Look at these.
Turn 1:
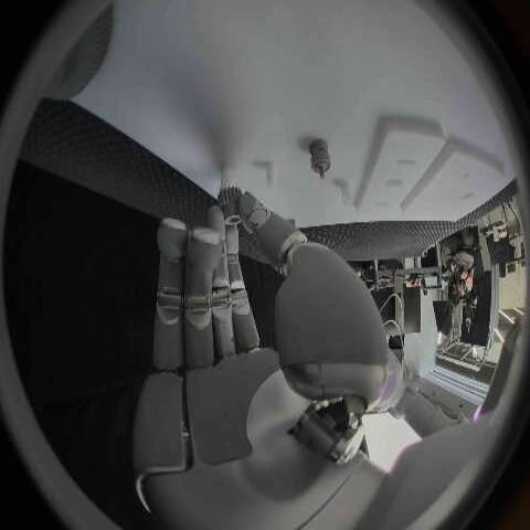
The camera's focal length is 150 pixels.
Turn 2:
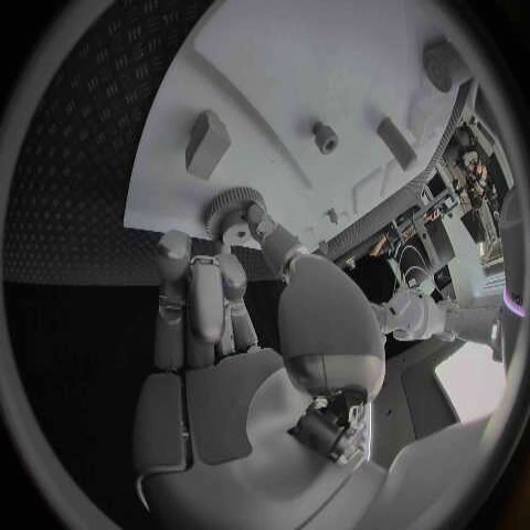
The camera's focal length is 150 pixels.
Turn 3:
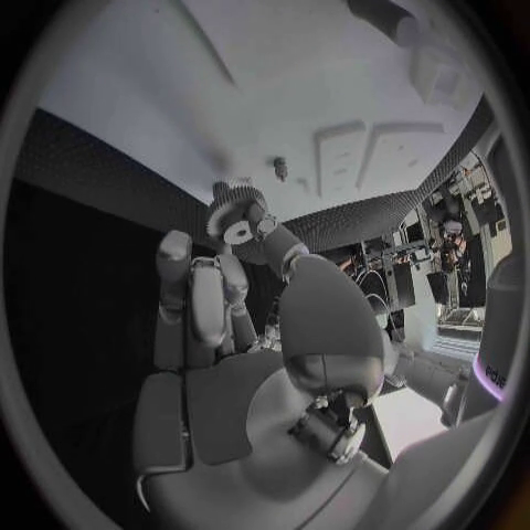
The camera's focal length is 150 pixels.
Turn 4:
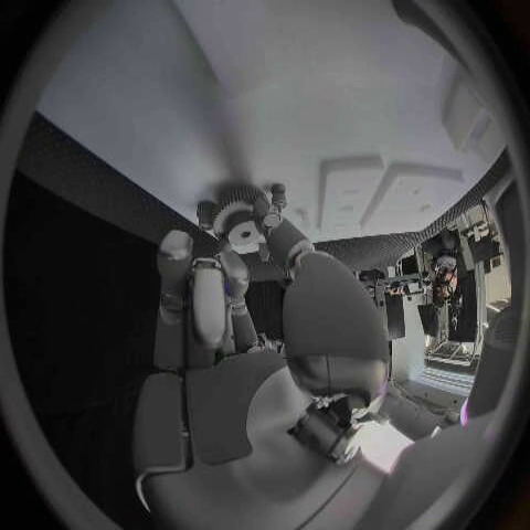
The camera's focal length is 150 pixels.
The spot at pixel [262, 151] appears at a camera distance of 0.095 m.
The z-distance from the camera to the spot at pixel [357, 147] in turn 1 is 0.083 m.
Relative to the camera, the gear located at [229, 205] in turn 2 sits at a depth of 0.112 m.
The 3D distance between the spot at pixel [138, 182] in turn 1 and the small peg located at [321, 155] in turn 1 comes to 0.180 m.
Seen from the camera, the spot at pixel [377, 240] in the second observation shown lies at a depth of 1.141 m.
